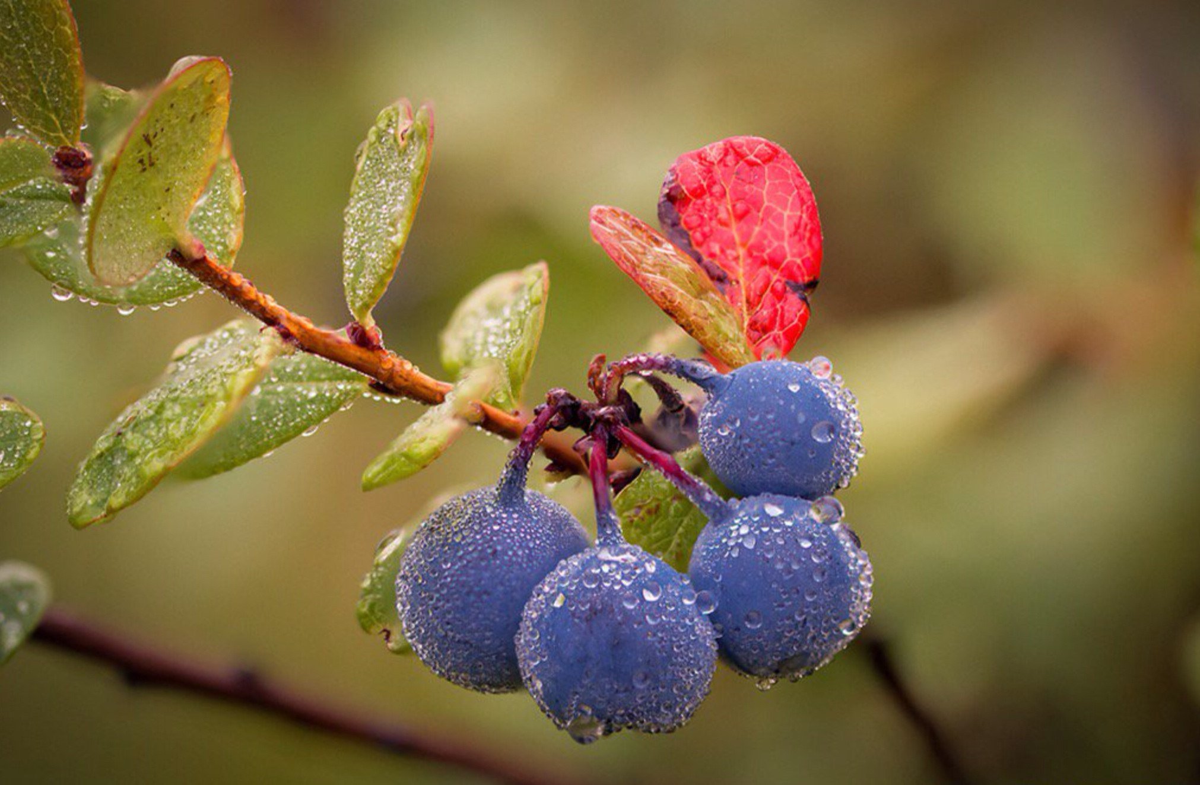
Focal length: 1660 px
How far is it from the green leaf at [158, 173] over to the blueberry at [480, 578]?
Straight line: 0.9 inches.
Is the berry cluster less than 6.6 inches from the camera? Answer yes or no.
Yes.
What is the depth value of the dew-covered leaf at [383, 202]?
3.2 inches from the camera.
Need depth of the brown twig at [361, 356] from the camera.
The depth is 3.3 inches.
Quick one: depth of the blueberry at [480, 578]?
It's about 3.0 inches away.
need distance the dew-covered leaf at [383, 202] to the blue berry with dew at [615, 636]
About 1.0 inches apart.
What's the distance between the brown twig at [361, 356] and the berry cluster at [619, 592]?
It comes to 0.7 inches.
